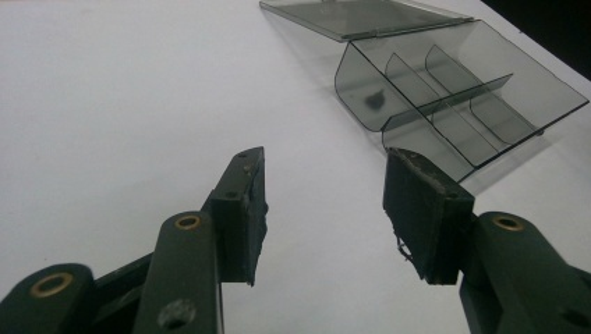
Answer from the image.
the spot at column 526, row 56 camera range (millimetres): 276
the spot at column 336, row 113 camera range (millimetres): 235
estimated 3D distance, the spot at column 427, row 75 to the spot at column 526, row 56 (millimetres): 87
depth reading for the spot at column 308, row 27 (millimetres): 246
depth to the spot at column 81, row 220 (millimetres): 147
